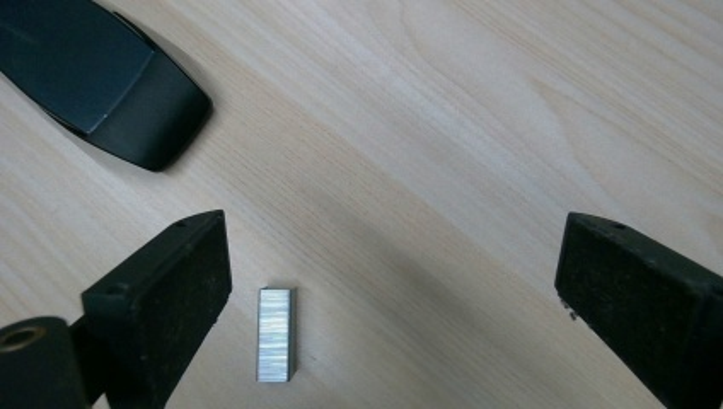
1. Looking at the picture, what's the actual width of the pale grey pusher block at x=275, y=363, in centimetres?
about 1.3 cm
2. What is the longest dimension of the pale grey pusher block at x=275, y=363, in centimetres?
about 3.4 cm
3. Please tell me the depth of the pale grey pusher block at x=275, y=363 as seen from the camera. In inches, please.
about 5.4 in
